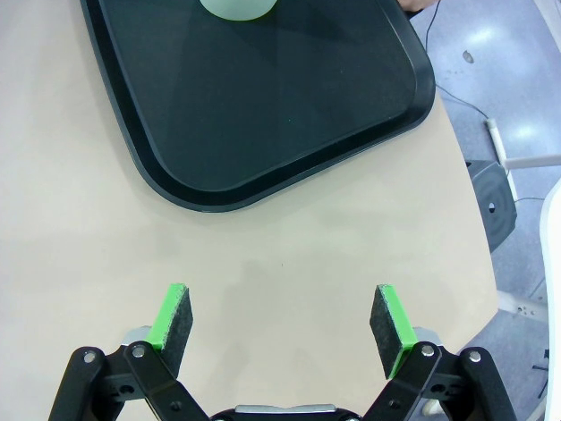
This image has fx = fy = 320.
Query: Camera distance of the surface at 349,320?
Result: From the viewpoint of this photo, the surface at 349,320 is 10.3 inches away.
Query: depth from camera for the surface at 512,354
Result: The depth of the surface at 512,354 is 57.9 inches.
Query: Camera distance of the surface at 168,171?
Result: In this image, the depth of the surface at 168,171 is roughly 8.6 inches.
